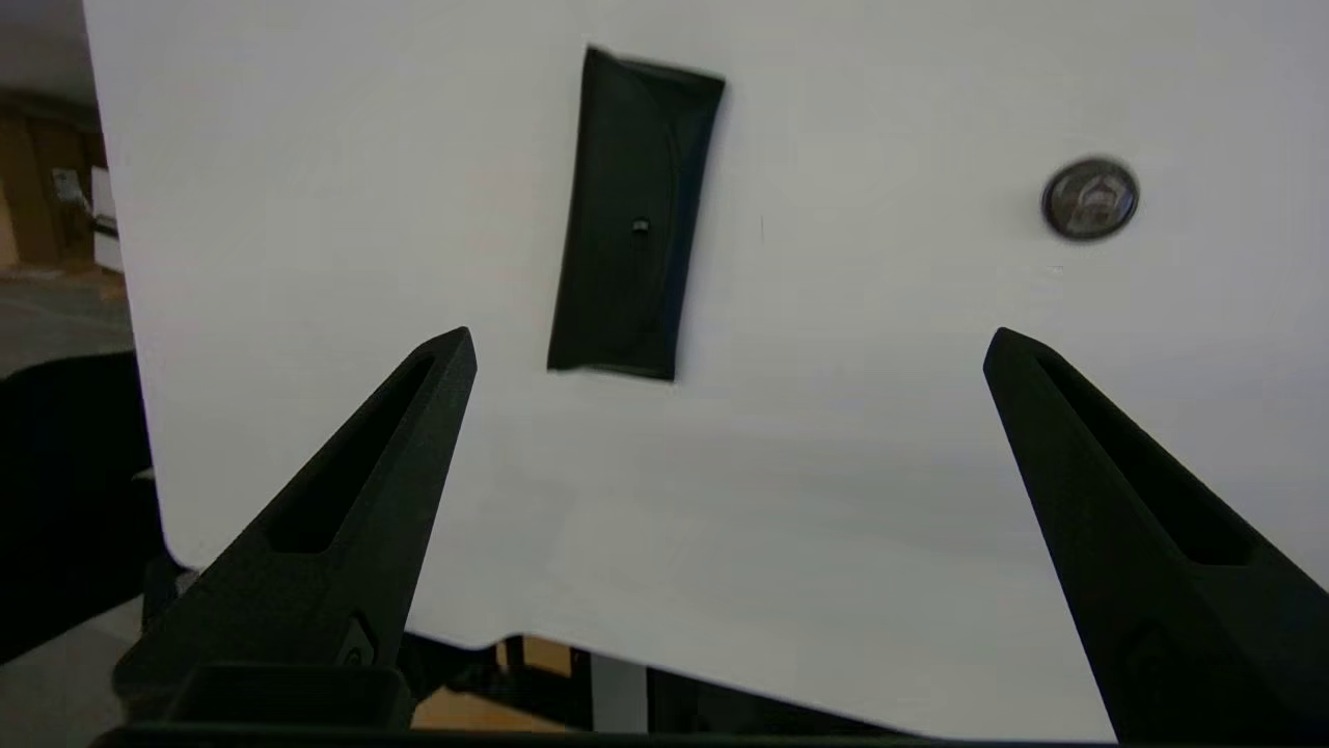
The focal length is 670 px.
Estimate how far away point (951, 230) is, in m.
0.321
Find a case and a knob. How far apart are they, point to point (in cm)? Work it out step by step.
Case: pixel (634, 213), depth ≈ 35.1 cm
Knob: pixel (1089, 197), depth ≈ 28.9 cm
Offset in the image plane ≈ 20.1 cm
Depth offset = 35.1 - 28.9 = 6.2 cm
Straight-line distance = √(offset in the image plane² + depth offset²) = √(20.1² + 6.2²) = 21.0 cm
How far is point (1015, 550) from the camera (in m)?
0.325
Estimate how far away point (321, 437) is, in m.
0.528
